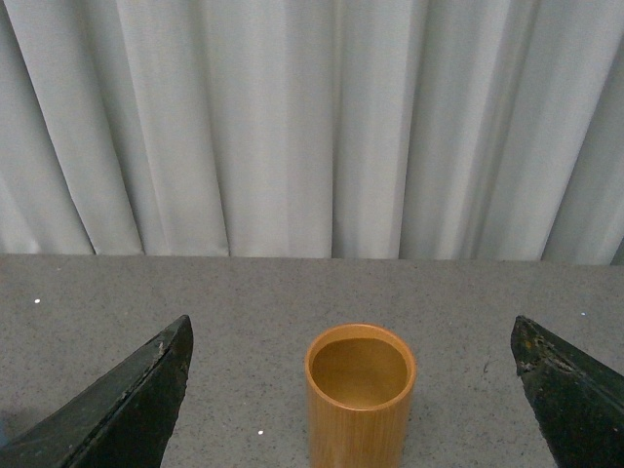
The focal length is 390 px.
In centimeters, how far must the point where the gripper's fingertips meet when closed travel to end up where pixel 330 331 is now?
21.3

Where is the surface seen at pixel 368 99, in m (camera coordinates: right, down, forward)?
(0.076, -0.190, 0.528)

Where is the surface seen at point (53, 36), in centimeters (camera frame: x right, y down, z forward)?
(-31.2, -24.3, 46.2)

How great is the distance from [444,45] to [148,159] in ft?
1.41

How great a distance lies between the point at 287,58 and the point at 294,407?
1.326 ft

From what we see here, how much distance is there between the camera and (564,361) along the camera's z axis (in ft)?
0.27

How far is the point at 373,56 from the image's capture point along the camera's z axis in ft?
1.64

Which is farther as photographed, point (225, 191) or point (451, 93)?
point (225, 191)

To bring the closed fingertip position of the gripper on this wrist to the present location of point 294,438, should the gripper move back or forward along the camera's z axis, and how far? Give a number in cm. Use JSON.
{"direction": "forward", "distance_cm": 27.0}

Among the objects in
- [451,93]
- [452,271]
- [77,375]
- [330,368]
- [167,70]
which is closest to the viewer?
[330,368]

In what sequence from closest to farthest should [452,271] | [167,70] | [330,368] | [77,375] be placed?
1. [330,368]
2. [77,375]
3. [167,70]
4. [452,271]

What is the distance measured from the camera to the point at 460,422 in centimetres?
38.4

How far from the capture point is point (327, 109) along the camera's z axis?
1.727 ft

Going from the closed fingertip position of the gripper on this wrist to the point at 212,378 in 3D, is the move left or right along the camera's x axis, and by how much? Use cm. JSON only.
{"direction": "left", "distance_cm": 11.9}

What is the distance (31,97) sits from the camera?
20.13 inches

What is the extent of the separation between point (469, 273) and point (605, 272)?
0.21m

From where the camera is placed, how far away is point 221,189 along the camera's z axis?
60.7cm

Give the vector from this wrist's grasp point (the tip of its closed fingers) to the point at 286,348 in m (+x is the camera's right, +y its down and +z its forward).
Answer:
(-0.040, 0.110, 0.367)

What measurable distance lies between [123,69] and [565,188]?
660 mm

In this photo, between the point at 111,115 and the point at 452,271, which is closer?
the point at 111,115

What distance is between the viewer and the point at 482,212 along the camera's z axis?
2.138ft

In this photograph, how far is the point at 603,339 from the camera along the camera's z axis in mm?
482

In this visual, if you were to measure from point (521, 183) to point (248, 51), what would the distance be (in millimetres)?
454

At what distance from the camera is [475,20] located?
0.49 m

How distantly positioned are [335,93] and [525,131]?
29.1cm

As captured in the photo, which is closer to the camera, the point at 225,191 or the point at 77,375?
the point at 77,375

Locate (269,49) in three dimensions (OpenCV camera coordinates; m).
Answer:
(-0.054, -0.238, 0.484)
